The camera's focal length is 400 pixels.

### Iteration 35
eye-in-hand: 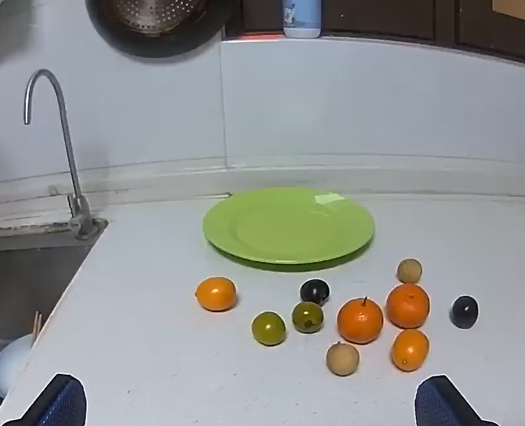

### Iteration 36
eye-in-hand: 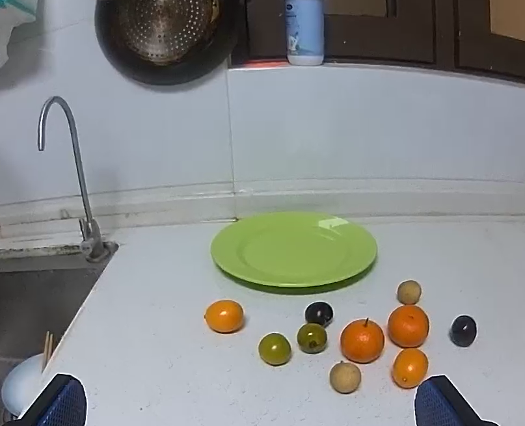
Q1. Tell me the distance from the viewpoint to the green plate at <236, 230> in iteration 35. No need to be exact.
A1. roughly 52 centimeters

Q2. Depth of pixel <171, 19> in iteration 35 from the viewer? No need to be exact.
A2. roughly 50 centimeters

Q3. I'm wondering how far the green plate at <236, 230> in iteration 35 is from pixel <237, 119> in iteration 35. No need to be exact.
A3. roughly 19 centimeters

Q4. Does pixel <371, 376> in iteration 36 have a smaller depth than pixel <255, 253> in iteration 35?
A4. yes

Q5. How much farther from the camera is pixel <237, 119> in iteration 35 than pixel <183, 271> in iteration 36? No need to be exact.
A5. 10 centimeters

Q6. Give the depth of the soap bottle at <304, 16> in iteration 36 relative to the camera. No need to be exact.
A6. roughly 56 centimeters

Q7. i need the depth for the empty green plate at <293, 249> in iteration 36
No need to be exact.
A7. roughly 54 centimeters

